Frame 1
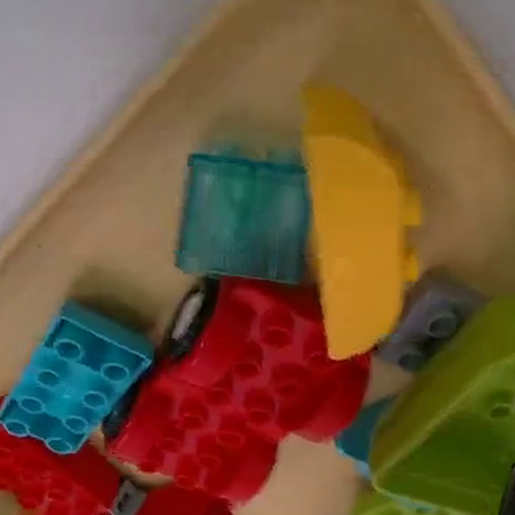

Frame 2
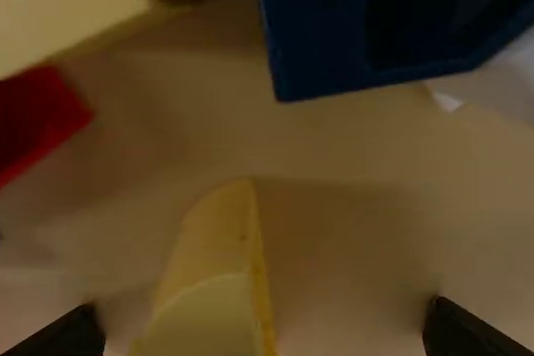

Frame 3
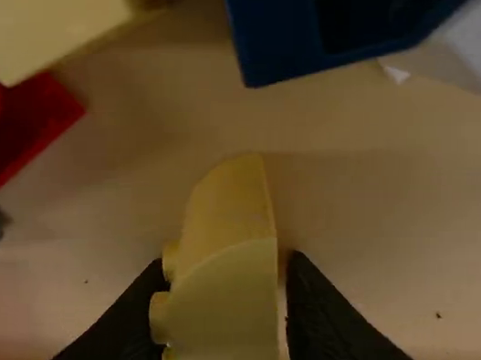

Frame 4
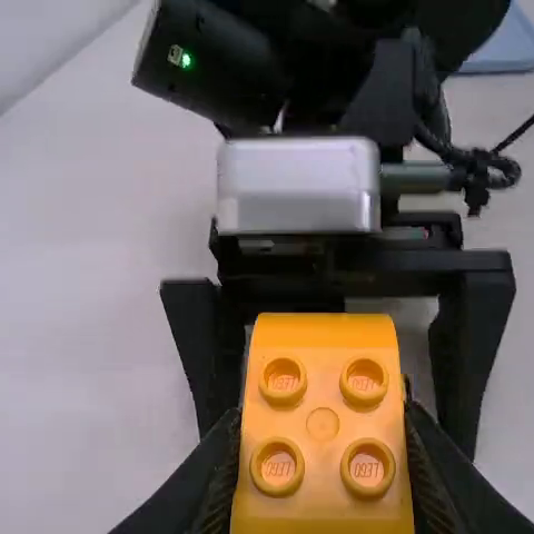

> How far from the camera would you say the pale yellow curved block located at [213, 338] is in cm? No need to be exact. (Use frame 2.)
around 6 cm
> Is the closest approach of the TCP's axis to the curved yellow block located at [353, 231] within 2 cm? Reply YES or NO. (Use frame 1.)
NO
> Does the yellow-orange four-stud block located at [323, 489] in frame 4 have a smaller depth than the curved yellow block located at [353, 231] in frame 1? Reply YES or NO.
YES
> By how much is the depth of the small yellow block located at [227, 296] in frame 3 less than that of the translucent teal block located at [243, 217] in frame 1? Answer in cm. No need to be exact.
7 cm
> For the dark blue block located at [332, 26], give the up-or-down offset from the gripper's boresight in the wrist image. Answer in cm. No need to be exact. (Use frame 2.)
7 cm up
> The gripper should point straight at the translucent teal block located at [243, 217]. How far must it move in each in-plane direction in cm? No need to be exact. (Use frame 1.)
0 cm right, then 3 cm up
